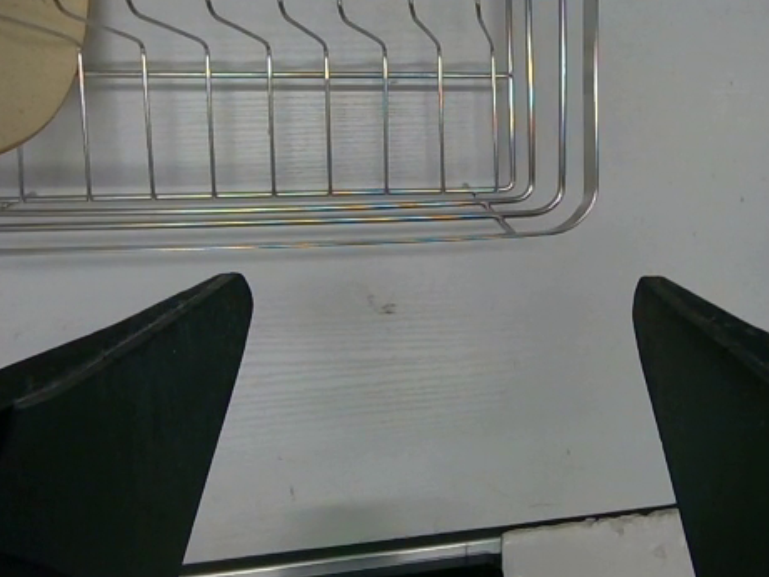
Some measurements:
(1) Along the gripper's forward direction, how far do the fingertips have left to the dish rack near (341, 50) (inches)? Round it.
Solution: 9 inches
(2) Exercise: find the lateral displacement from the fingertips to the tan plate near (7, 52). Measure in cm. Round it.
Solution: 19 centimeters left
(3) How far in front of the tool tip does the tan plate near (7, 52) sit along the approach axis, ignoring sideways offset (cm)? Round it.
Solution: 15 centimeters
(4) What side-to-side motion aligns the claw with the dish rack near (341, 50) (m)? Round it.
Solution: 0.07 meters left
